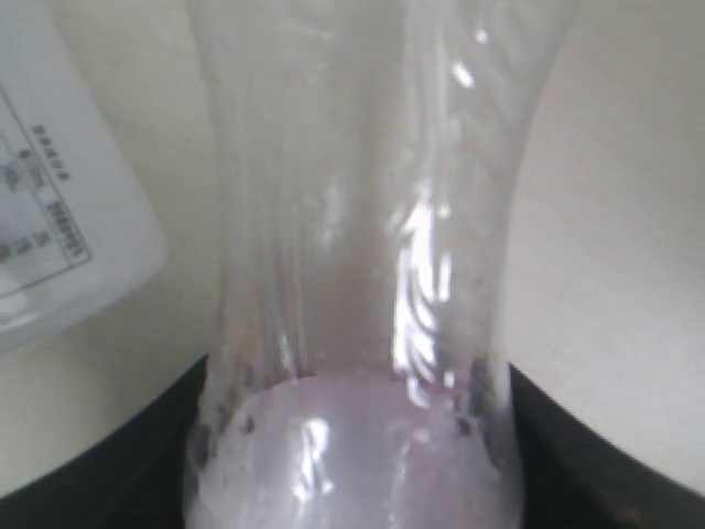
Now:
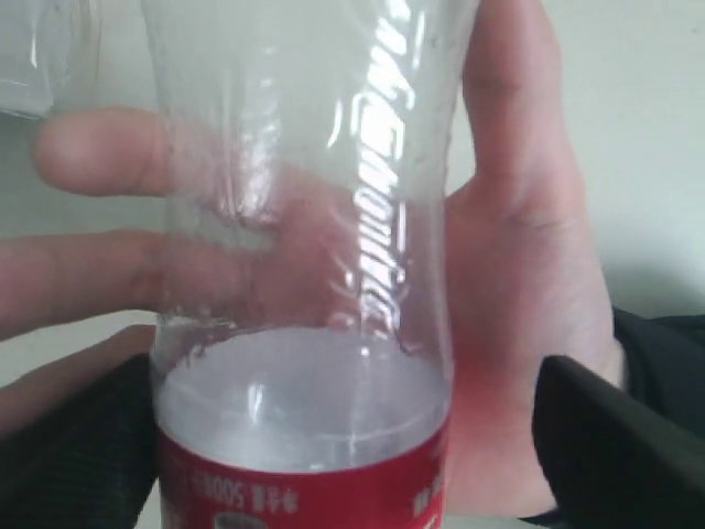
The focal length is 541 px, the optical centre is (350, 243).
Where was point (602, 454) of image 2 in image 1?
on the gripper
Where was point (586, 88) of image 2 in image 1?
out of view
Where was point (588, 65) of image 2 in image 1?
out of view
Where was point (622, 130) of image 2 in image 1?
out of view
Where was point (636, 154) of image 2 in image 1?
out of view
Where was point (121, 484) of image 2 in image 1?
on the gripper
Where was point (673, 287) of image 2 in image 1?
out of view
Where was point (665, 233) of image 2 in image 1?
out of view
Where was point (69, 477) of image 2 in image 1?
on the gripper
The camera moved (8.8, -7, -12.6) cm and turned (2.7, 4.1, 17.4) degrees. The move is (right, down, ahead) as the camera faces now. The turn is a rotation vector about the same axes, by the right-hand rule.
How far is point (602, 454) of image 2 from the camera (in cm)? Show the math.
In image 1: it moves with the camera, so can't triangulate
Estimated depth: about 8.5 cm
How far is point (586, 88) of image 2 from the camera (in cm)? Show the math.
In image 1: out of view, so can't triangulate
Estimated depth: about 26.4 cm
